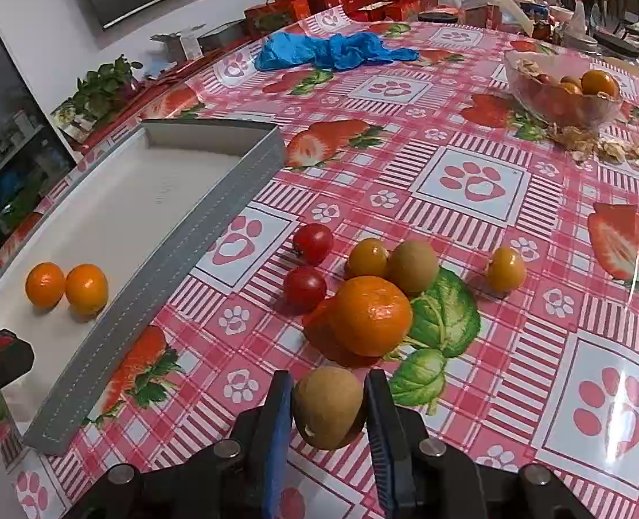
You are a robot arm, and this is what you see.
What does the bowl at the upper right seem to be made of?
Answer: It seems to be made of see-through glass or plastic.
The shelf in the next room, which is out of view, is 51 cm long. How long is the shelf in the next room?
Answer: The shelf in the next room is 51 cm long.
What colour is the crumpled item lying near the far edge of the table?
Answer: The crumpled item is bright blue.
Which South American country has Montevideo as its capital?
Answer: Uruguay
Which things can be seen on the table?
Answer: There are kiwis, small tomatoes, orange citrus fruits, green leaves, a shallow tray and a bowl.
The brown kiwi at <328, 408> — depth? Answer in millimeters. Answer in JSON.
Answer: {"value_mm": 102}
